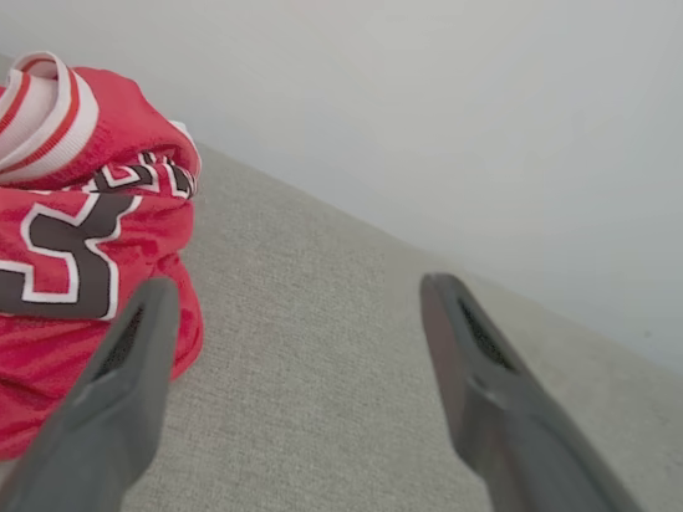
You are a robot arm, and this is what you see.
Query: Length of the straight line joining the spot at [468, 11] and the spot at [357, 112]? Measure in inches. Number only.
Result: 5.2
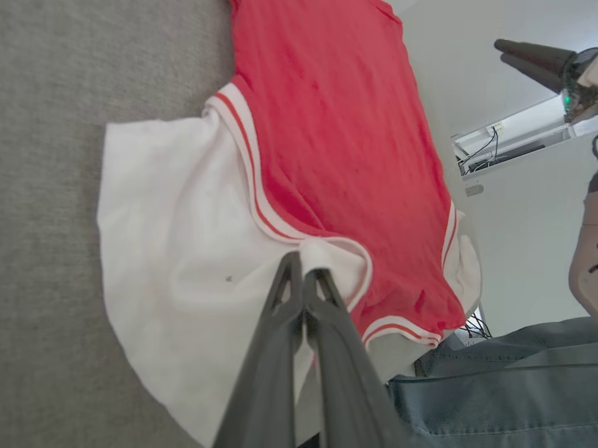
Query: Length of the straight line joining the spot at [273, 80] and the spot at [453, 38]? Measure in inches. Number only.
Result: 30.7
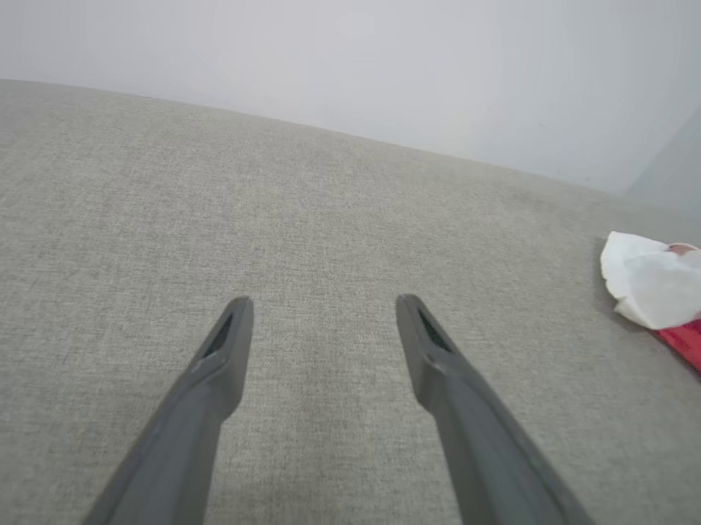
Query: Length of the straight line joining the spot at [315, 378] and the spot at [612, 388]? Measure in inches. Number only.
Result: 6.4
